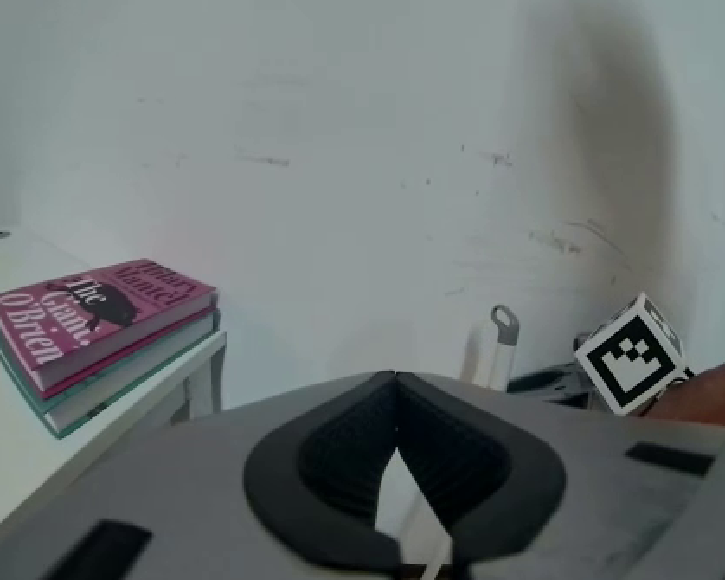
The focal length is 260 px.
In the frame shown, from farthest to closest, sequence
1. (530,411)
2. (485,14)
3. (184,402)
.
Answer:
(184,402) > (485,14) > (530,411)

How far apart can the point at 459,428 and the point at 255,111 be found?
38.5 cm

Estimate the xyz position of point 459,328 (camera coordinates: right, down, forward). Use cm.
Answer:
(12.7, 5.3, 33.5)

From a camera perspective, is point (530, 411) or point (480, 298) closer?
point (530, 411)

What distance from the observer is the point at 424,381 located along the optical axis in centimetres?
9.9

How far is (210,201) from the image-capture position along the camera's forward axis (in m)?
0.331

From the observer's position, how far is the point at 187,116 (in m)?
0.299

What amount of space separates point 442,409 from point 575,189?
349 mm

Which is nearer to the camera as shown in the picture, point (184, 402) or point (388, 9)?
point (388, 9)

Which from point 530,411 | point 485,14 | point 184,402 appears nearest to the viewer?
point 530,411

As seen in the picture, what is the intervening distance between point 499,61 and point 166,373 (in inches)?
22.05

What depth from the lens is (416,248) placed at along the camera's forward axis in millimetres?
311

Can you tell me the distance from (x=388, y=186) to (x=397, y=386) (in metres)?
0.251

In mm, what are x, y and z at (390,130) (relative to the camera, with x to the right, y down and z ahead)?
(29, -188, 272)

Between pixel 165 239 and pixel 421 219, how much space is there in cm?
38.4

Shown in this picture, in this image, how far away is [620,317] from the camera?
15.0 cm

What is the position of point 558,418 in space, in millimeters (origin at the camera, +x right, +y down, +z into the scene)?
(55, 40, 62)

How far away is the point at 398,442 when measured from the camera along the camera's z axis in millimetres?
103

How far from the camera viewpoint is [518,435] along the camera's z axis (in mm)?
59

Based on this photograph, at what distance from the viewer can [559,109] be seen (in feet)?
0.747

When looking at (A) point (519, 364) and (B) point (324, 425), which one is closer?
(B) point (324, 425)

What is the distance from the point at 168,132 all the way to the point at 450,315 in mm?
490

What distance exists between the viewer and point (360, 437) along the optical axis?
8.4 cm
